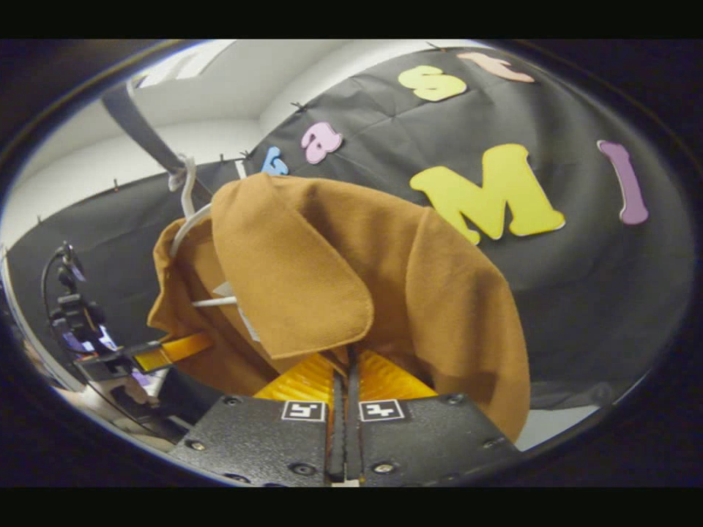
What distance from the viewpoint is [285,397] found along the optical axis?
0.08 meters

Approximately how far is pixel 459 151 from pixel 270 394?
1.964ft

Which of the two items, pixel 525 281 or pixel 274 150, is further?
pixel 274 150

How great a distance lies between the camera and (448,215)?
0.52 metres

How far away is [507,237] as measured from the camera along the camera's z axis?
0.43m

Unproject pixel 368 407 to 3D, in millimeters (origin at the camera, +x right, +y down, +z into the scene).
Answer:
(7, 60, 65)

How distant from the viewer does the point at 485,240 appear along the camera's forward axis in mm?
473

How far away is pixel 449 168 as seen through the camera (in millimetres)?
461

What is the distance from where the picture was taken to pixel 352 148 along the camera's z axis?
620mm

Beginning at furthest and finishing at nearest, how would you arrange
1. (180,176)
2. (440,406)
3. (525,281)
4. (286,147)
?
(286,147)
(525,281)
(180,176)
(440,406)

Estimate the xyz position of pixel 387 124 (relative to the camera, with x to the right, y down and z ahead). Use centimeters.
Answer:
(11.1, -46.8, 51.0)

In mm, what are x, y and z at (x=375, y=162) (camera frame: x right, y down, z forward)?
(73, -346, 593)

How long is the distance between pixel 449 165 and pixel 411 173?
0.12 meters

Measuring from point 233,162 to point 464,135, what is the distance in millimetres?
1153

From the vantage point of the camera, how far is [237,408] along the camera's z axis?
0.186 feet

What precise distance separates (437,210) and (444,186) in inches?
3.10

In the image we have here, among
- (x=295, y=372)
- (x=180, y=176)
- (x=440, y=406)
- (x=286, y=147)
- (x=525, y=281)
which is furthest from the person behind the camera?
(x=286, y=147)

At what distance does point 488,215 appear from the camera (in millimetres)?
442

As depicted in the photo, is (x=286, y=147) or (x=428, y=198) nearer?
(x=428, y=198)

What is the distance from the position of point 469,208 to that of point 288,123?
2.650ft

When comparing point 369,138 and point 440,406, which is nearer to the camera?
point 440,406

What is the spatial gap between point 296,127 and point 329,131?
195 mm

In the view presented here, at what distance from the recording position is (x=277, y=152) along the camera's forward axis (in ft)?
2.74
